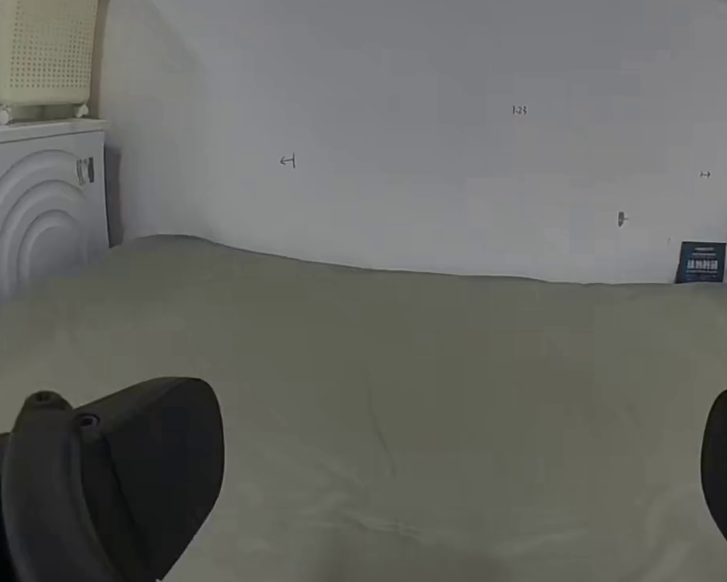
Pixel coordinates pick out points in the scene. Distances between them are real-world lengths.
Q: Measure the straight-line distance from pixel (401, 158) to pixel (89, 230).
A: Approx. 96.4 centimeters.
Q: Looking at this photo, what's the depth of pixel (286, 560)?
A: Approx. 41.3 centimeters.
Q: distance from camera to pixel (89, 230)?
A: Approx. 123.4 centimeters.
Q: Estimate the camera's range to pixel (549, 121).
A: Approx. 107.9 centimeters.
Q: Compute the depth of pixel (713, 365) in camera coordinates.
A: Approx. 68.1 centimeters.
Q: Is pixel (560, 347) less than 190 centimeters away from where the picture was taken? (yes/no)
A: Yes.
